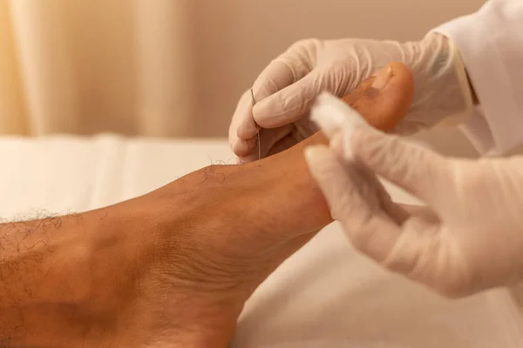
Give the true size of the acupuncture needle near [257, 127] along its longest axis. In centimeters, please. Answer: Approximately 4.9 cm.
